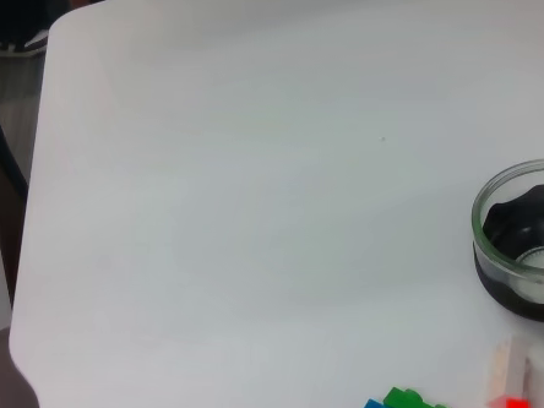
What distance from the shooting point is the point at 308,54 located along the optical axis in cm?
57.6

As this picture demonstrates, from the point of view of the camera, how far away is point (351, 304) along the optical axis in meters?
0.397

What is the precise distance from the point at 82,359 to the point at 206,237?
4.09 inches

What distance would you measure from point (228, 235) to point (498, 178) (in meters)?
0.170

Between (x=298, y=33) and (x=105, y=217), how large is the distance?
220 millimetres

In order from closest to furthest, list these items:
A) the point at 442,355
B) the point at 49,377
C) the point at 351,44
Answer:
the point at 442,355 < the point at 49,377 < the point at 351,44

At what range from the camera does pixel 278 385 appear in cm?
37.3

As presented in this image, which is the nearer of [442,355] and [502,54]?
[442,355]

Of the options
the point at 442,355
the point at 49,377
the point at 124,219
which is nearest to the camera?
the point at 442,355

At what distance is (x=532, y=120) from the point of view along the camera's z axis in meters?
0.462

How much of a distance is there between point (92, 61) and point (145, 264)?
0.256 m

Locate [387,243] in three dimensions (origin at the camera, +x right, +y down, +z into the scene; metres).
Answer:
(0.066, 0.022, 0.422)

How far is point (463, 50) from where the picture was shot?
0.530 meters

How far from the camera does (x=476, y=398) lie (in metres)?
0.340

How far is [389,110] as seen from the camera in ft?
1.654

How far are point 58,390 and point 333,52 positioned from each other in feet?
1.041

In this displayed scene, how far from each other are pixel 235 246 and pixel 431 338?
137 millimetres

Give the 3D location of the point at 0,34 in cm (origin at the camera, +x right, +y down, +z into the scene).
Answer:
(-87.0, -54.1, 245.3)

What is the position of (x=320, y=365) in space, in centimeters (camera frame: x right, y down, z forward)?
(2.5, 8.3, 37.5)

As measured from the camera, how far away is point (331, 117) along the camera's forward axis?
1.692 feet

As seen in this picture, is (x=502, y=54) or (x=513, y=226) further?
(x=502, y=54)

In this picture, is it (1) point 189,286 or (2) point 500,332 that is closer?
(2) point 500,332

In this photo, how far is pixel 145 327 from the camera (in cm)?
42.3
